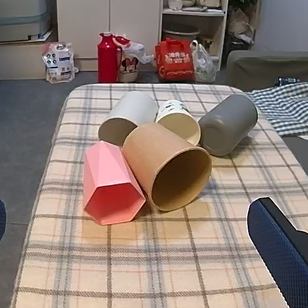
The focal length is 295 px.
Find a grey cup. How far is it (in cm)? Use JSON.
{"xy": [228, 125], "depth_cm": 41.7}
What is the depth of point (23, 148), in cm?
130.0
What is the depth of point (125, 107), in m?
0.44
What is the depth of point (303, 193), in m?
0.36
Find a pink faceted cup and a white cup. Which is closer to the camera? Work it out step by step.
Pink faceted cup: at (110, 187), depth ≈ 30.5 cm
White cup: at (129, 118), depth ≈ 41.1 cm
Comparison: 30.5 < 41.1
Closer: pink faceted cup
